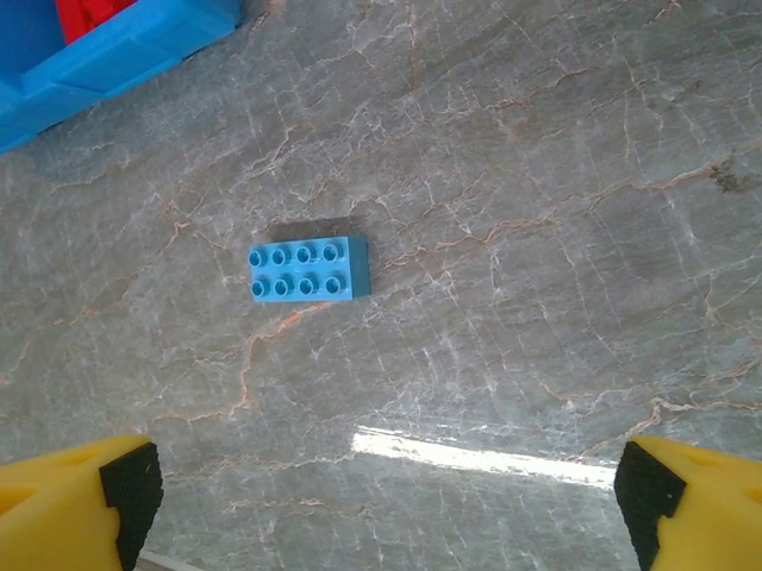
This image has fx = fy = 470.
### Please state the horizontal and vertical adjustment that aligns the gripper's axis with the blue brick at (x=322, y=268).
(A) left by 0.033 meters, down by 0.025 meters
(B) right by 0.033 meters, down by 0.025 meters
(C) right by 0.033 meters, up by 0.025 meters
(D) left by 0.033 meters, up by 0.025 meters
A

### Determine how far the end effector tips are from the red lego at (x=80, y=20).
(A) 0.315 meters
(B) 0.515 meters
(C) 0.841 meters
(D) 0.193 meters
A

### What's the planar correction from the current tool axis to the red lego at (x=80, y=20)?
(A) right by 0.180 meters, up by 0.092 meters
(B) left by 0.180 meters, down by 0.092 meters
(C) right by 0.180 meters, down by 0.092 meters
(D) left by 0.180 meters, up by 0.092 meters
D

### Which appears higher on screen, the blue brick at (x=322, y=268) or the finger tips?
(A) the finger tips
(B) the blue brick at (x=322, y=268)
B

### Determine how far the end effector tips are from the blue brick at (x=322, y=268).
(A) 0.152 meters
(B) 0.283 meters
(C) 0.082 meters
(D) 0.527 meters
A

